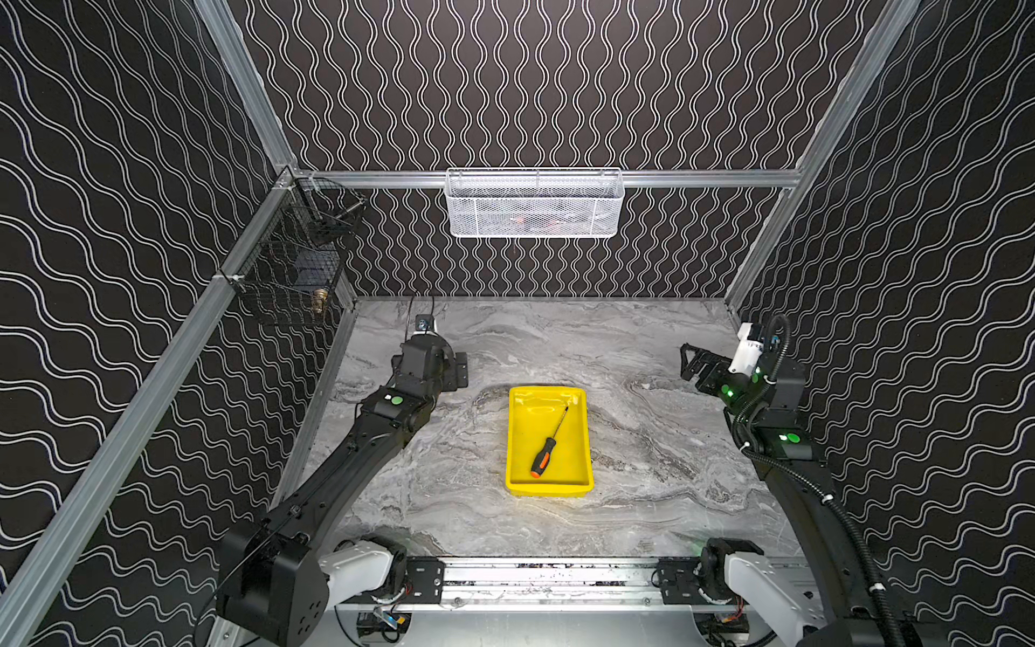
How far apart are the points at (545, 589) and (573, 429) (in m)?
0.34
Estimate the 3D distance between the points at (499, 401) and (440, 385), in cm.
33.4
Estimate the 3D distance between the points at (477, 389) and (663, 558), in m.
0.55
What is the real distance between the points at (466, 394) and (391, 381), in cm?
39.9
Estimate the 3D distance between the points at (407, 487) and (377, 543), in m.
0.22
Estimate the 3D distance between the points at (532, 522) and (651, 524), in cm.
24.6
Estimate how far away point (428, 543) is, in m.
0.81
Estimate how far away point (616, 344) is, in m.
1.14
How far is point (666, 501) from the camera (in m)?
0.86
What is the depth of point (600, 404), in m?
1.00
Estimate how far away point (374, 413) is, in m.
0.56
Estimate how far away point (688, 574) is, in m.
0.76
